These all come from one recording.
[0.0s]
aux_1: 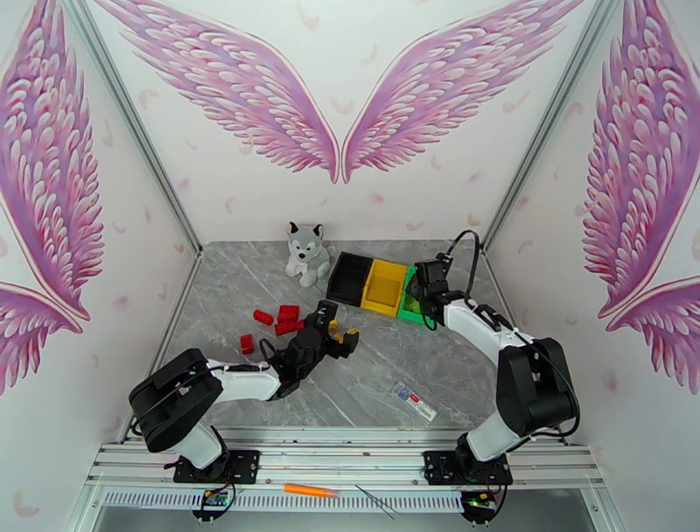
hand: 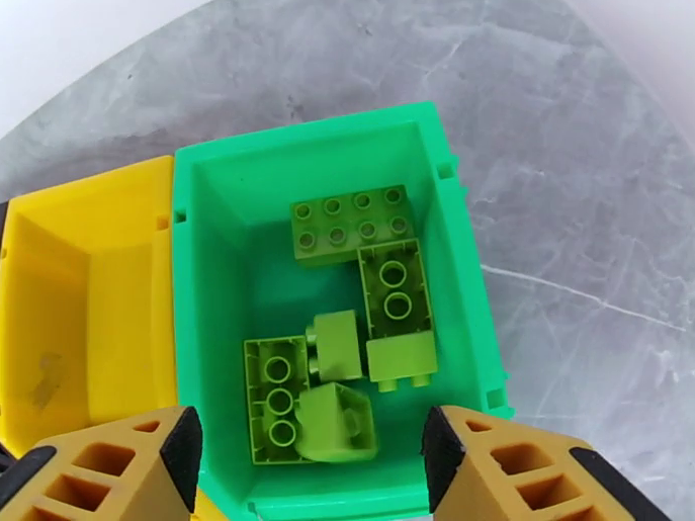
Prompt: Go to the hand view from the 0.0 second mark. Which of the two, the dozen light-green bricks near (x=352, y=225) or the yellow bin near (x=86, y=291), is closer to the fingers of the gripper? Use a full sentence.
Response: The hand is nearer to either the dozen light-green bricks near (x=352, y=225) or the yellow bin near (x=86, y=291), and that one is the dozen light-green bricks.

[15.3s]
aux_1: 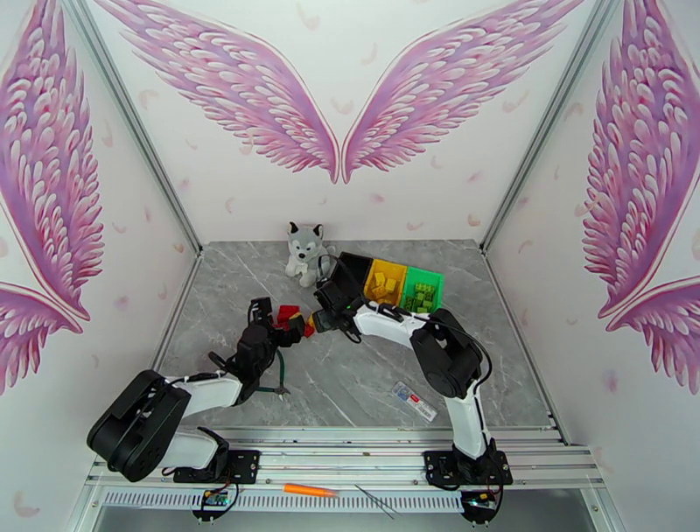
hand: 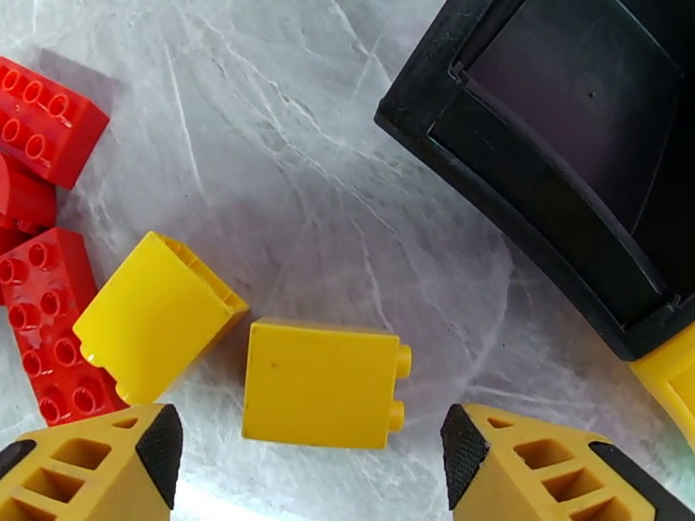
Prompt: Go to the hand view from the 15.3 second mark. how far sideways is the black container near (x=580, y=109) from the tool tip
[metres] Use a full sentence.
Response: The lateral move that lines the hand up with the black container near (x=580, y=109) is 0.111 m right.

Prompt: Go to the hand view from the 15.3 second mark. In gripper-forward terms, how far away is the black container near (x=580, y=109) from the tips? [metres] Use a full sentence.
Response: The approach depth from the fingertips to the black container near (x=580, y=109) is about 0.092 m.

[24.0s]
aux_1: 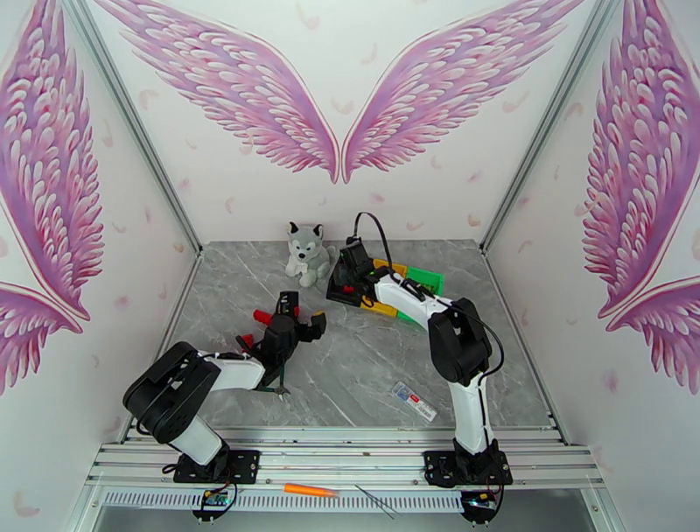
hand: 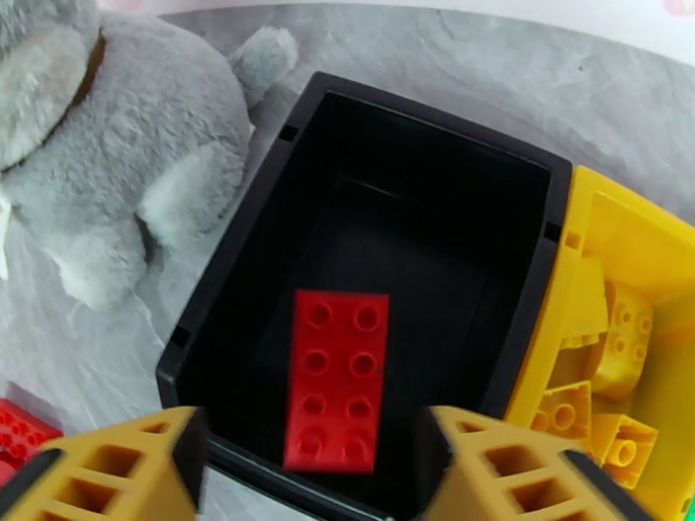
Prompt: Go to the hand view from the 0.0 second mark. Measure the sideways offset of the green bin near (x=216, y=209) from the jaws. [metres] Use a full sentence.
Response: The off-center distance of the green bin near (x=216, y=209) from the gripper centerline is 0.046 m left.

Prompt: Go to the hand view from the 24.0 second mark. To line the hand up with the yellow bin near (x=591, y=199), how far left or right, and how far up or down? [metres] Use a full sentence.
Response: Aligning the claw with the yellow bin near (x=591, y=199) in the tool frame takes 0.112 m right and 0.026 m up.

